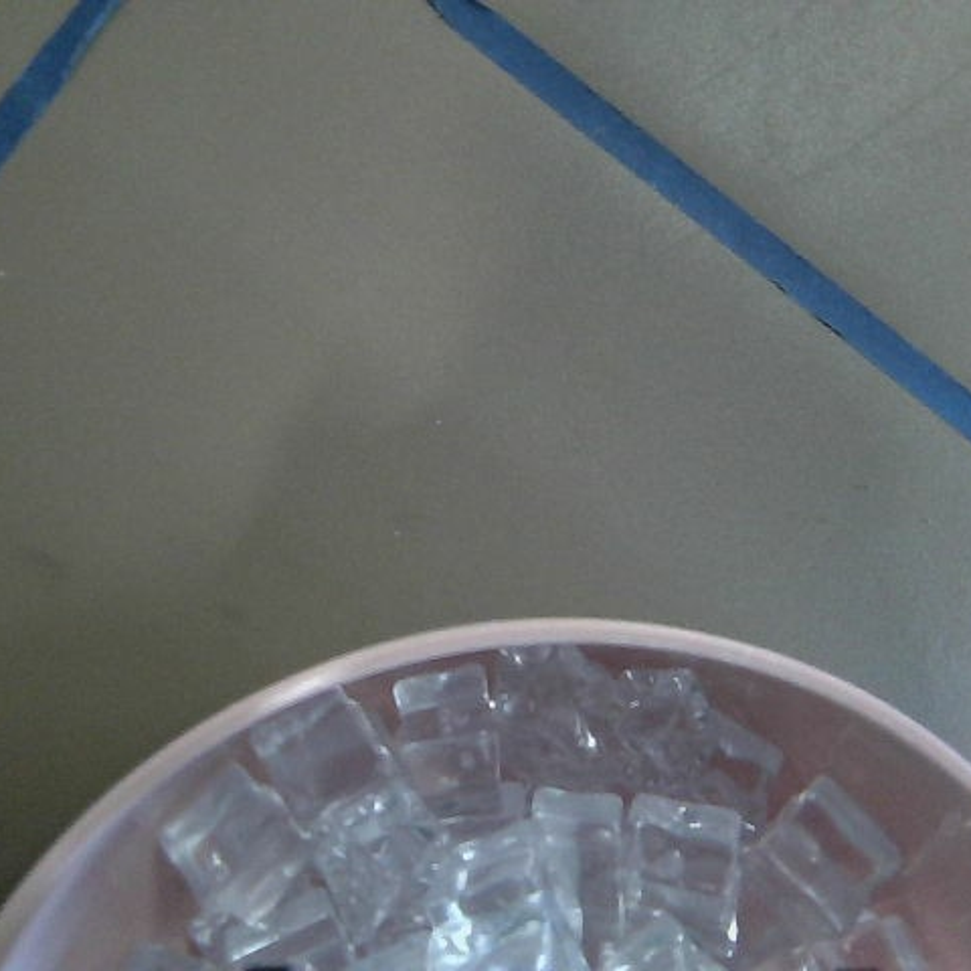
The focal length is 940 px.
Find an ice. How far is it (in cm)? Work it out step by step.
Location: (235, 844)
Endpoints: (191, 802), (283, 894)
Span in the image = √((283 - 191)² + (894 - 802)²) = 130 px
True span ≈ 2.7 cm
Distance = focal length × true span / span in the image = 940 × 2.7 / 130 = 19.5 cm
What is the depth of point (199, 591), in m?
0.235
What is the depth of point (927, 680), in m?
0.248
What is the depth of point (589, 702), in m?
0.193
